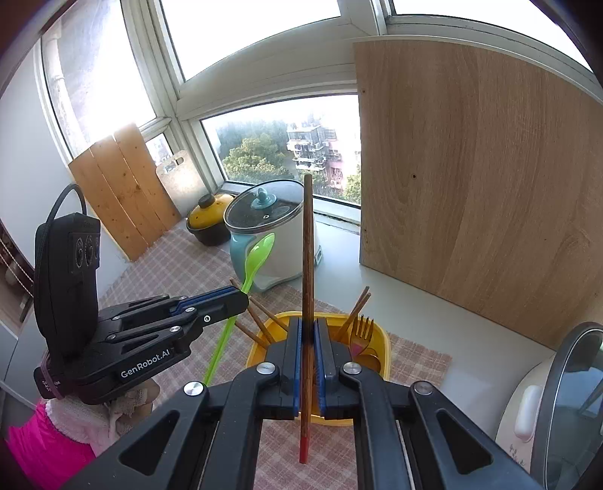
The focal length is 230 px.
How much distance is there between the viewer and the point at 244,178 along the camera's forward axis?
791 mm

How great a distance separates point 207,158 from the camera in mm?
768

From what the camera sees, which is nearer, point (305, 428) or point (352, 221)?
point (305, 428)

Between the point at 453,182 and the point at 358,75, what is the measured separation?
203 millimetres

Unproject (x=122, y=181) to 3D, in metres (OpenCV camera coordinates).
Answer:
(-0.602, -0.268, 0.561)

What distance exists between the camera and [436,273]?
357 mm

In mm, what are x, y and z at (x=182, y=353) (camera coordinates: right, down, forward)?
(-73, 55, 118)

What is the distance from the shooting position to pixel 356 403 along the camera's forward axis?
0.066m

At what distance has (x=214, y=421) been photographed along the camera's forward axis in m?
0.063

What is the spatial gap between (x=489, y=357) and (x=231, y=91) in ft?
2.530

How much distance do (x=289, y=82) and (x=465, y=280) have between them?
0.475 metres

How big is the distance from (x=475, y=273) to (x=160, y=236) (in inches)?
36.94

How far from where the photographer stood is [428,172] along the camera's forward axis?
0.274 meters

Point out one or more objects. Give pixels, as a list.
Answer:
- pink sleeve [45, 449]
- looping black cable [62, 198]

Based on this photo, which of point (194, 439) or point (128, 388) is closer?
point (194, 439)

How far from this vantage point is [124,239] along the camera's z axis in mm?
638

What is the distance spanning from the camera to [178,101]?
1.838 ft

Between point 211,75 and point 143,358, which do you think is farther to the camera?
point 211,75
